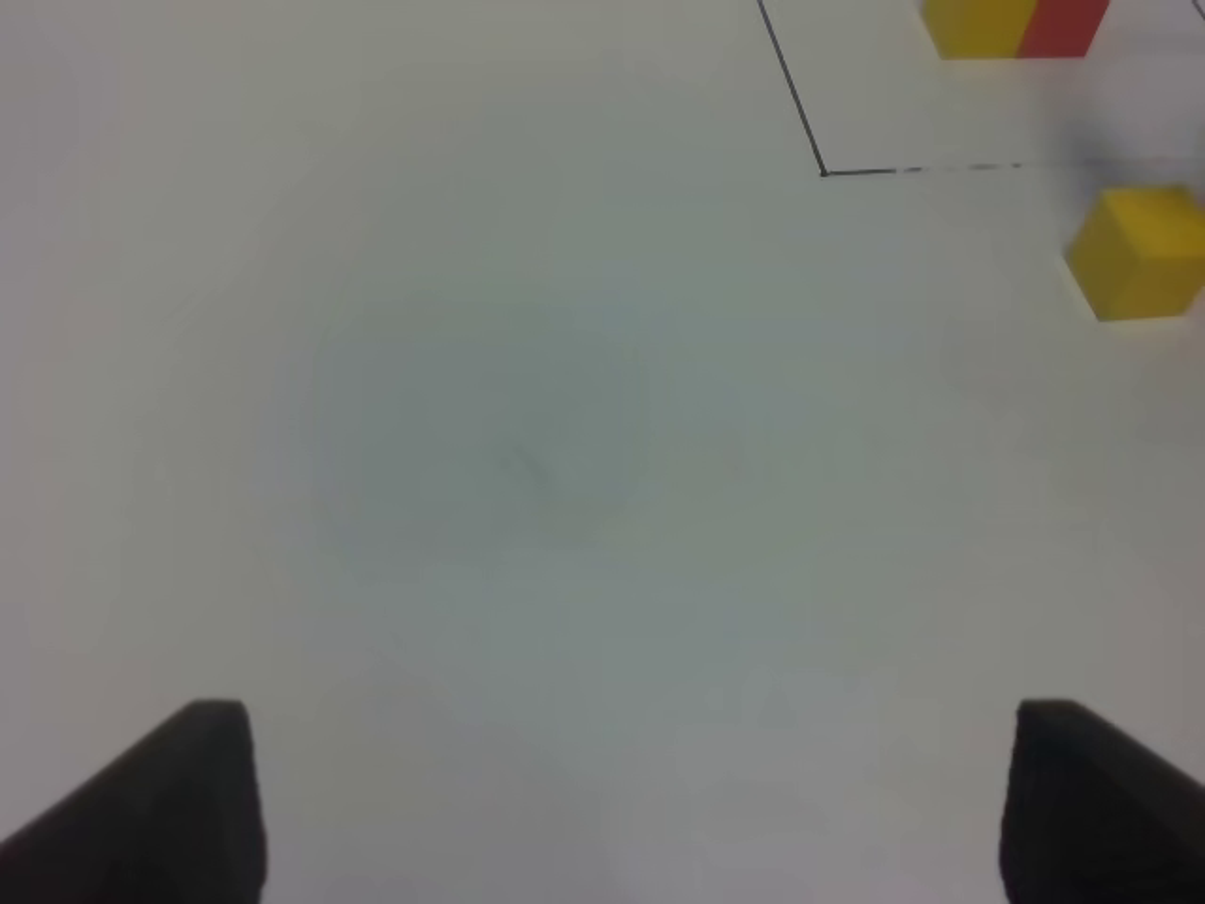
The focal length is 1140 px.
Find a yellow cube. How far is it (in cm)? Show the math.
Location: (1138, 251)
Opposite edges: (1135, 187), (1135, 319)
Size in pixels = 319 − 187 = 132 px
True size ≈ 5.4 cm
Distance = focal length × true size ÷ size in pixels = 1140 × 5.4 ÷ 132 = 46.6 cm
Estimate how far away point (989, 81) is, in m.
0.576
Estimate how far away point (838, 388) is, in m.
0.463
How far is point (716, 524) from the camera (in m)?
0.425
